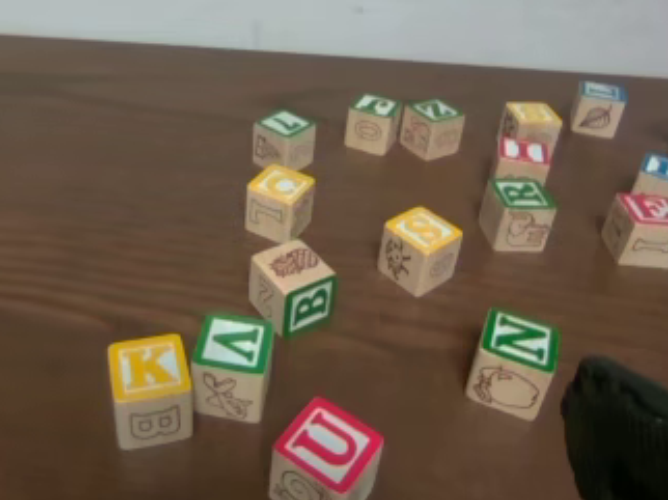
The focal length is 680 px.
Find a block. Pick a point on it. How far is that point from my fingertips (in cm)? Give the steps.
Where the fingertips would meet: at (228, 396), depth ≈ 9.5 cm
Block: at (328, 447), depth ≈ 23.9 cm
Ahead = object depth - fingertip depth = 23.9 - 9.5 = 14.4 cm
Right of the fingertips ≈ 3.4 cm
Down from the fingertips ≈ 6.9 cm
Straight-line distance = √(ahead² + right² + down²) = √(14.4² + 3.4² + 6.9²) = 16.3 cm
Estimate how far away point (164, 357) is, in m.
0.27
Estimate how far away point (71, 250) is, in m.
0.37
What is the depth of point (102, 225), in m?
0.40
